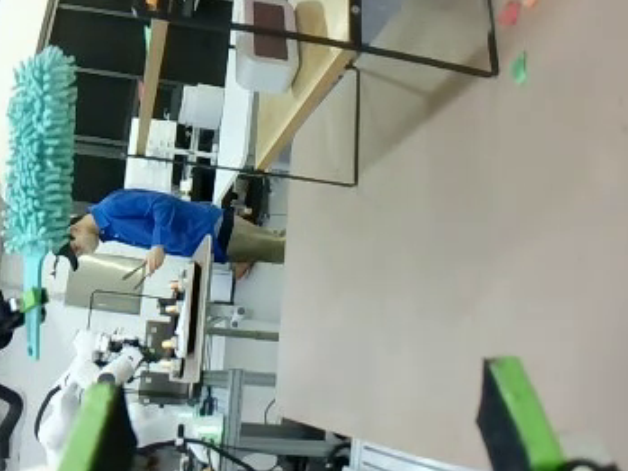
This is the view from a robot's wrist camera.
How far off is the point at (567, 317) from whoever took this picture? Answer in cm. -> 45.1 cm.
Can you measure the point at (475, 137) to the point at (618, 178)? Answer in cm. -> 21.7 cm.
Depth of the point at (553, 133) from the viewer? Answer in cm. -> 49.1 cm.
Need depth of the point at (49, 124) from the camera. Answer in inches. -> 28.8 in.
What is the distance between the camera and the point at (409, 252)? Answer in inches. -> 29.3 in.
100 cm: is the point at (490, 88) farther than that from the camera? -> Nope.
